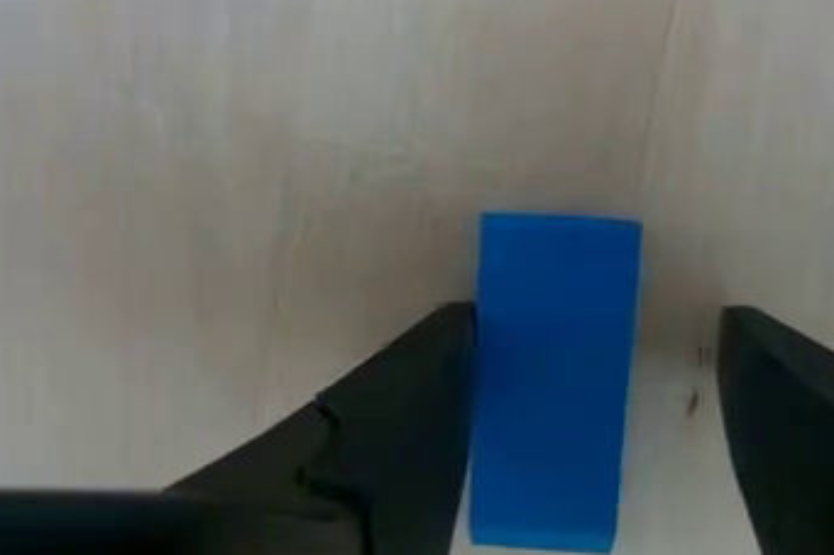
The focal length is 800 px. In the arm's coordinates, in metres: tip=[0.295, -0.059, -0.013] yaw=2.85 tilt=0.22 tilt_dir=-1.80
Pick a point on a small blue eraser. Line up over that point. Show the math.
Small blue eraser: pixel (556, 370)
Spot straight below the gripper: (586, 347)
Gap right in the image ≈ -0.005 m
Gap up in the image ≈ 0.002 m
Image right, in the arm's axes = (cos(yaw), sin(yaw)) = (cos(2.85), sin(2.85)) = (-0.958, 0.287)
Image up, in the arm's axes = (-sin(yaw), cos(yaw)) = (-0.287, -0.958)
Move = gap right * image right + gap up * image up = -0.005 * (-0.958, 0.287) + 0.002 * (-0.287, -0.958) = (0.004, -0.003) m
Goal = tip + move = (0.295, -0.059) + (0.004, -0.003) = (0.299, -0.062) m
Distance to move = sqrt(0.004^2 + (-0.003)^2) = 0.005 m
Lined up before the move (within 0.02 m)? 0.005 < 0.02, so yes
